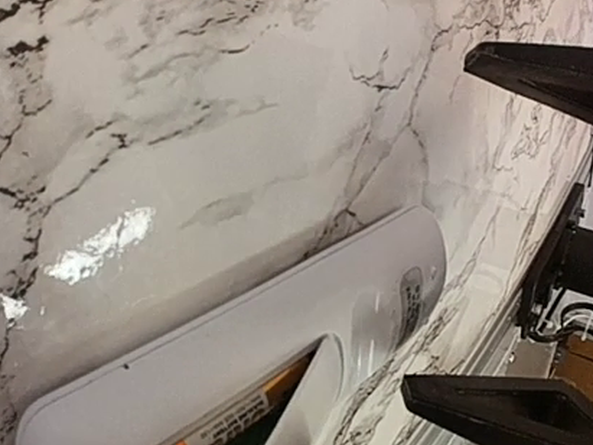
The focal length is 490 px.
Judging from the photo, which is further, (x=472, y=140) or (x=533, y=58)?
(x=472, y=140)

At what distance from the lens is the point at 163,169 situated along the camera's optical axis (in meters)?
0.091

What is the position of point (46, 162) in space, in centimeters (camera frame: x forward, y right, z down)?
(7.3, -4.1, -1.0)

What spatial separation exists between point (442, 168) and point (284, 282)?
10.2 cm

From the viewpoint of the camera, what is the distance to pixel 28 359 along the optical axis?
7.7 cm

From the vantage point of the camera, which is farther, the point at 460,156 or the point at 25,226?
the point at 460,156

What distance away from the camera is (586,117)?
0.132 m

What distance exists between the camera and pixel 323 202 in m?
0.133

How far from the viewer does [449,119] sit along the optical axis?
0.182 metres

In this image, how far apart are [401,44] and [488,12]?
0.266 ft

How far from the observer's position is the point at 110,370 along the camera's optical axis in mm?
85

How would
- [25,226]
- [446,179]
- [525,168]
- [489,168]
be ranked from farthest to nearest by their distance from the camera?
[525,168] → [489,168] → [446,179] → [25,226]

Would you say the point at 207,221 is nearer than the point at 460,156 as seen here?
Yes

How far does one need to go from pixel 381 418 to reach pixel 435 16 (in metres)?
0.168

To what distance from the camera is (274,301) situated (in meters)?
0.107

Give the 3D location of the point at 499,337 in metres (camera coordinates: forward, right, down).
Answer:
(0.349, 0.158, 0.088)

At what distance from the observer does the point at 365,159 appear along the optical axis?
14.3cm

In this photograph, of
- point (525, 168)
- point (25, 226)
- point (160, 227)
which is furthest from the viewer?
point (525, 168)

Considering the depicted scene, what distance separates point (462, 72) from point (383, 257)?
0.321 feet

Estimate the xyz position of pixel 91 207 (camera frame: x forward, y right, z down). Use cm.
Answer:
(8.1, -3.6, -0.3)

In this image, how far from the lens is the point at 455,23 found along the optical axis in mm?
170
